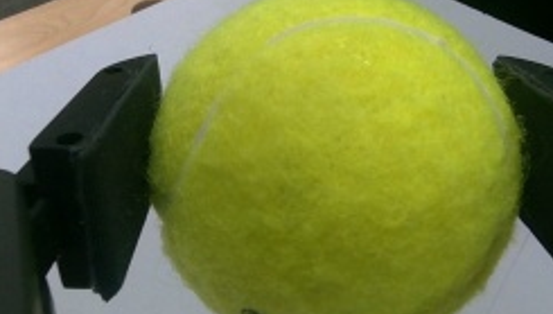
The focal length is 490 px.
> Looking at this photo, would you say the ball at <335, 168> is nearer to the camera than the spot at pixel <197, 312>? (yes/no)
yes
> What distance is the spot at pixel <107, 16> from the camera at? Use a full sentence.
The depth of the spot at pixel <107, 16> is 0.502 m.
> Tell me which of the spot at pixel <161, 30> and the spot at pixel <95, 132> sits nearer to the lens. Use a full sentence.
Checking the spot at pixel <161, 30> against the spot at pixel <95, 132>, the one with less depth is the spot at pixel <95, 132>.
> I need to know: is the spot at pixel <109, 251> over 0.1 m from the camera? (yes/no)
no
